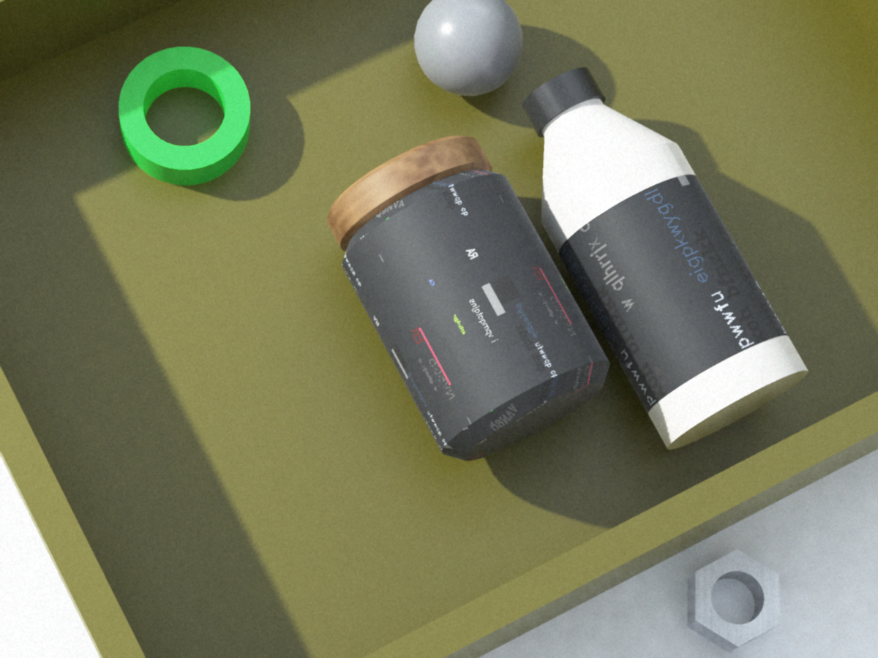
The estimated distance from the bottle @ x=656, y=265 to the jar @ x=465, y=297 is 7.5 centimeters.
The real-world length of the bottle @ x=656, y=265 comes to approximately 14.8 centimeters.
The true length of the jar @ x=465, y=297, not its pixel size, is 11.8 centimeters.
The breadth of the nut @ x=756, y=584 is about 3.9 centimeters.
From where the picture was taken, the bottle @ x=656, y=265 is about 88.6 centimeters away.
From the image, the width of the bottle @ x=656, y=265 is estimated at 5.9 centimeters.
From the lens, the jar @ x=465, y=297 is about 86.5 centimeters away.
